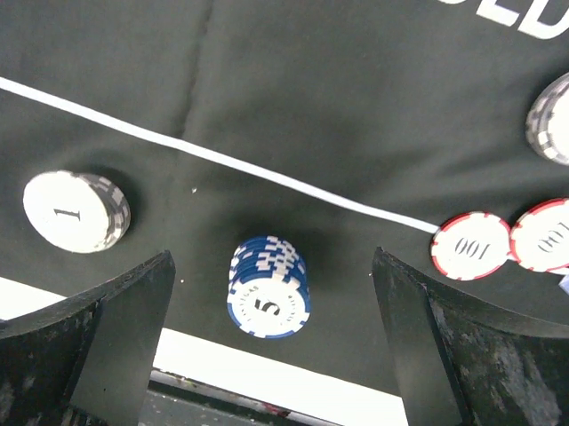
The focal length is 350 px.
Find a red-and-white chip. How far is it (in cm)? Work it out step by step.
Pixel: (471, 244)
Edge pixels: (431, 245), (508, 245)
Size in pixels = 508 − 431 = 77 px
Actual size ≈ 3.9 cm
Distance = focal length × actual size ÷ size in pixels = 350 × 3.9 ÷ 77 = 17.7 cm
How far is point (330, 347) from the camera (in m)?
0.222
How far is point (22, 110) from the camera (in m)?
0.169
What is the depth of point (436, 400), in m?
0.088
